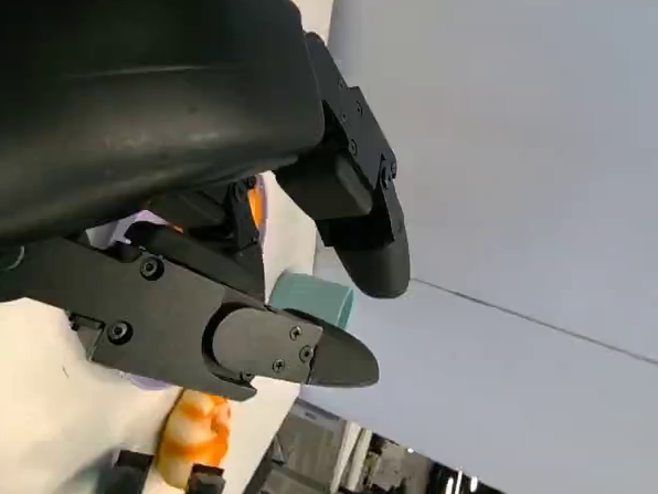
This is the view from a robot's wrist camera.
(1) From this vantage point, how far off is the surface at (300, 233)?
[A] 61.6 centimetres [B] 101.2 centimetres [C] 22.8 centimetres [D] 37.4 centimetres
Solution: [A]
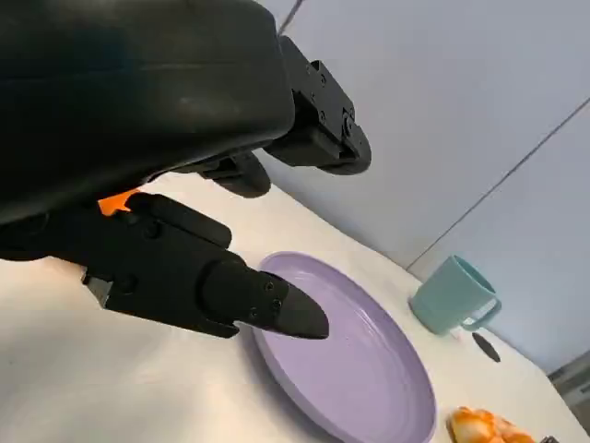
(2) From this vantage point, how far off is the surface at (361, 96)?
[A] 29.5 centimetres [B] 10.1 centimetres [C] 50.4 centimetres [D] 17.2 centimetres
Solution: [C]
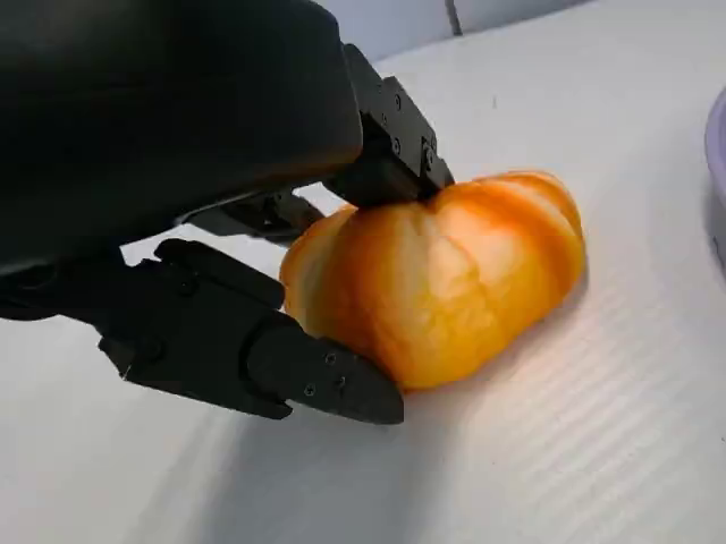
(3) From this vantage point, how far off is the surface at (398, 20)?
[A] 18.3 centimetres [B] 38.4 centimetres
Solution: [B]
